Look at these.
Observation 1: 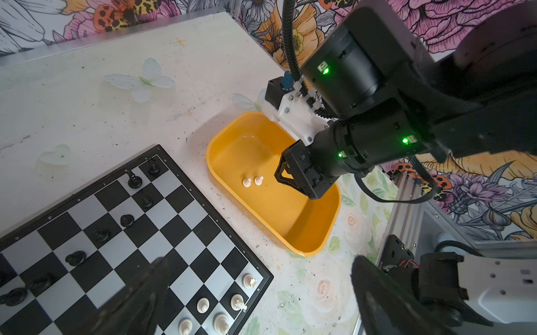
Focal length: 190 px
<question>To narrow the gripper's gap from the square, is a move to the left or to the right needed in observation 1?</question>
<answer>left</answer>
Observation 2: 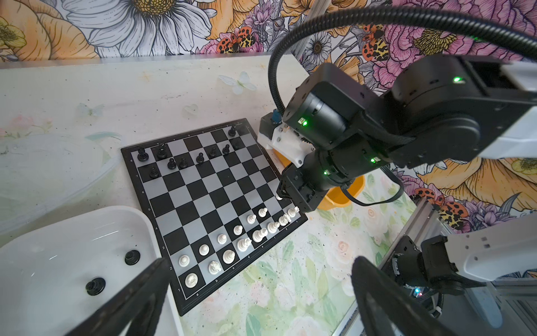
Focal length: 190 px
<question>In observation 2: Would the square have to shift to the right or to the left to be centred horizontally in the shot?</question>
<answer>right</answer>
